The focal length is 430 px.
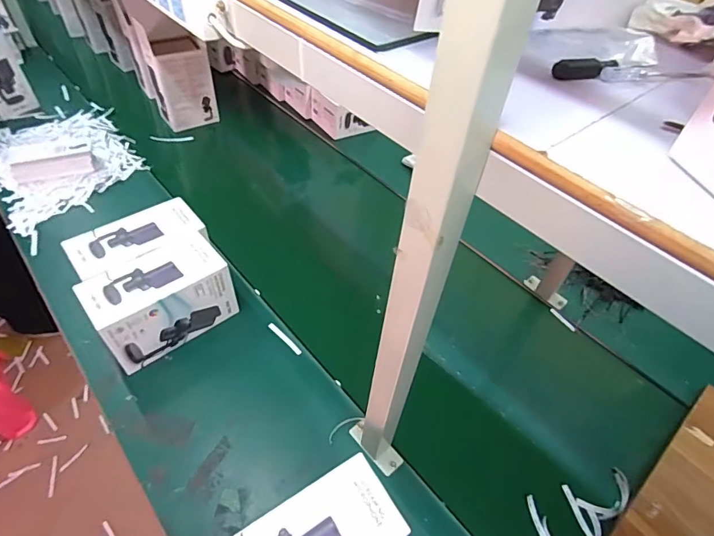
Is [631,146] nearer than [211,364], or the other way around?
[631,146]

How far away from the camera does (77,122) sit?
1.307 m

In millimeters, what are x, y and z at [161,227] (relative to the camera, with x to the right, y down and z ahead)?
(-378, -78, 847)

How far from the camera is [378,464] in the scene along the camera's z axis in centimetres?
71.5

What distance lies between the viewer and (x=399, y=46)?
0.375 m

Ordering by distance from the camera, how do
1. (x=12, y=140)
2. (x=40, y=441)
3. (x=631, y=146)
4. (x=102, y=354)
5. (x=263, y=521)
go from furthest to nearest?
1. (x=40, y=441)
2. (x=12, y=140)
3. (x=102, y=354)
4. (x=263, y=521)
5. (x=631, y=146)

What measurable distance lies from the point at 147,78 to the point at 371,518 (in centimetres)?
137.3

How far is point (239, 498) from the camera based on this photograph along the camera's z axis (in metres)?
0.679

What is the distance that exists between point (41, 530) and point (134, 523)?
0.266m

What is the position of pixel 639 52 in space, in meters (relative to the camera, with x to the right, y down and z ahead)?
(0.256, -0.195, 0.384)

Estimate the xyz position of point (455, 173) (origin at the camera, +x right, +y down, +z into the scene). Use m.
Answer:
(0.067, -0.065, 0.293)

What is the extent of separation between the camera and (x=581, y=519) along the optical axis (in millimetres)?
680

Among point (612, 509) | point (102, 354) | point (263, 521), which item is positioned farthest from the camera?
point (102, 354)

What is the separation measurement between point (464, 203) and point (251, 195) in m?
1.323

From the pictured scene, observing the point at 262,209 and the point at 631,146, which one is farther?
the point at 262,209

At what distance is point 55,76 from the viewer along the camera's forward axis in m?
1.467

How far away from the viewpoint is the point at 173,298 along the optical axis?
0.766 metres

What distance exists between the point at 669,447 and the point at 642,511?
0.431 feet

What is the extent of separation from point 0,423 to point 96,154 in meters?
0.901

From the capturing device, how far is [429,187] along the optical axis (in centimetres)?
31.9

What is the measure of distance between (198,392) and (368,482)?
0.392 meters

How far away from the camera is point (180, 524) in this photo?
2.131 ft

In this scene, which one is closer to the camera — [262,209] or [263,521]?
[263,521]
